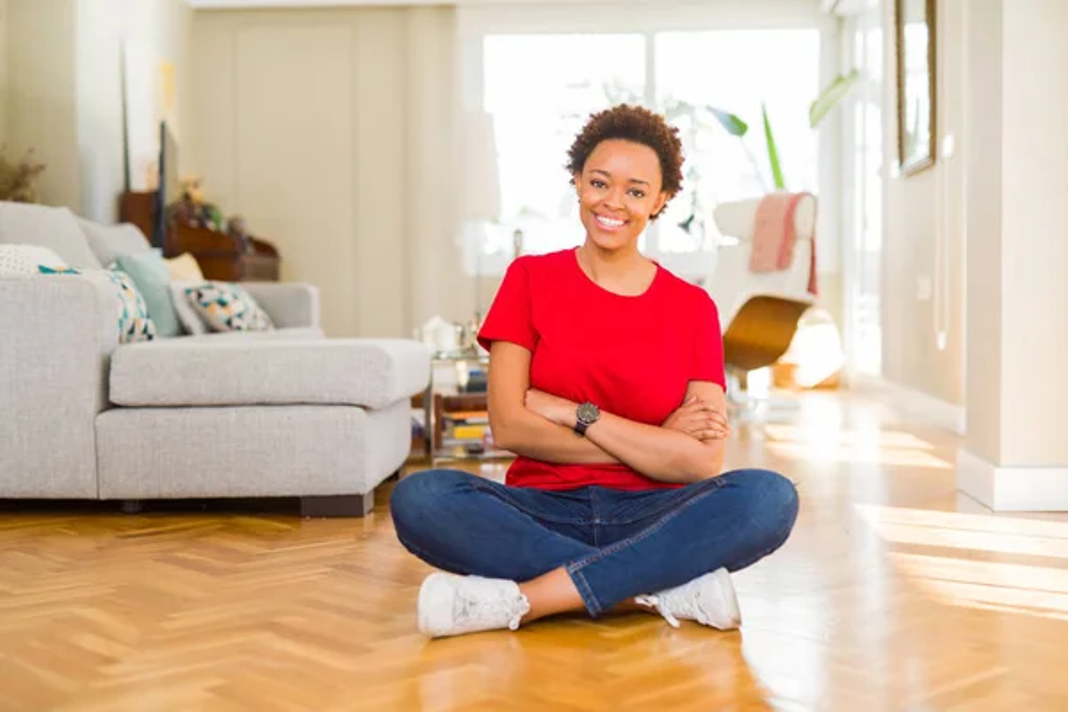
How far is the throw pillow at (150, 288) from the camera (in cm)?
484.4
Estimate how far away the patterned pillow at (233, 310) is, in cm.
511.7
